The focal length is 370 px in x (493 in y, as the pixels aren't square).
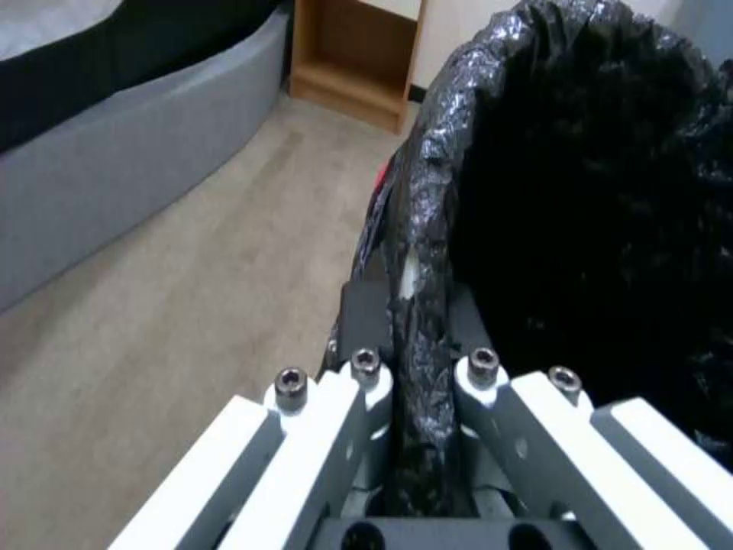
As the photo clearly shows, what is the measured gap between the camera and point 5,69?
1.412 feet

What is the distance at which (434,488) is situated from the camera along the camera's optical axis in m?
0.088

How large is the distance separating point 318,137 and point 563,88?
3.257 feet

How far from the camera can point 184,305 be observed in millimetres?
602

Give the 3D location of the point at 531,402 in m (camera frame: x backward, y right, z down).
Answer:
(-0.076, 0.034, 0.020)

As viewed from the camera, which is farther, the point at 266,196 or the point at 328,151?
the point at 328,151

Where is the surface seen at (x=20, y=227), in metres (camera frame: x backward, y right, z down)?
(-0.503, -0.473, -0.048)

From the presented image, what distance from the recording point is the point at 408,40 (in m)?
1.335

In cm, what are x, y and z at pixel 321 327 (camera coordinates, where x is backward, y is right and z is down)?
(-64.0, -7.8, 6.9)

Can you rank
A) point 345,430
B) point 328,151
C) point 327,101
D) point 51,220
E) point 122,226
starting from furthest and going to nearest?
point 327,101
point 328,151
point 122,226
point 51,220
point 345,430

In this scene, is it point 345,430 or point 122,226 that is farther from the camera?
point 122,226

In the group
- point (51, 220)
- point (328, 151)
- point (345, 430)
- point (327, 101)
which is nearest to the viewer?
point (345, 430)

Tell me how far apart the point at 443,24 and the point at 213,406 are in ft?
4.215

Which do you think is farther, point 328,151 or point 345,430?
point 328,151

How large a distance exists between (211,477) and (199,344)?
54.7 centimetres

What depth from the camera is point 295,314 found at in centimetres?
64.4

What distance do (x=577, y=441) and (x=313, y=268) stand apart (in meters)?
0.678

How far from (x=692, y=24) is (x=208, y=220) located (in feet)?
4.818

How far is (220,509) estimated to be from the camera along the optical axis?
0.067 meters

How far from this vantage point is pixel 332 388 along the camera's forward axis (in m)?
0.086

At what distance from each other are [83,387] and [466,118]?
56.2 cm

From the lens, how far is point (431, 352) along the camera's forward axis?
96 mm

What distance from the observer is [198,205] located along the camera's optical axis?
76.9 cm
